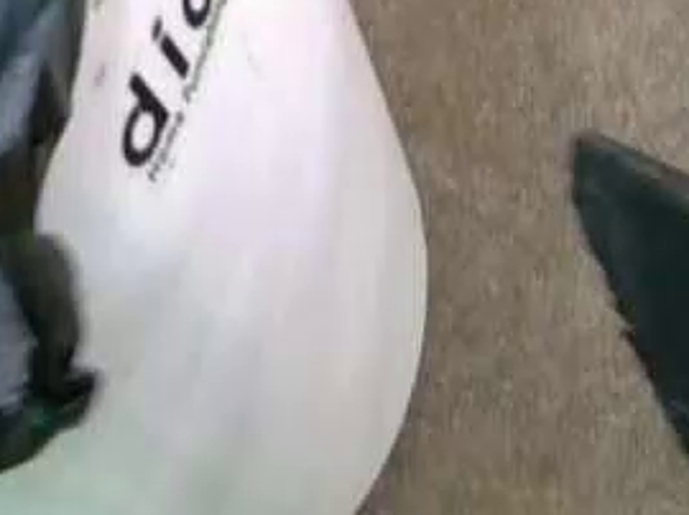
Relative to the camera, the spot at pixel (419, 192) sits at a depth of 392mm.
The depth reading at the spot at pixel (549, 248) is 367mm.
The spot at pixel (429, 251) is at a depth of 382mm.
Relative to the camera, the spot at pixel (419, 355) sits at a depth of 370mm.
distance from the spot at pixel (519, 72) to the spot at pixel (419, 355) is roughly 108mm
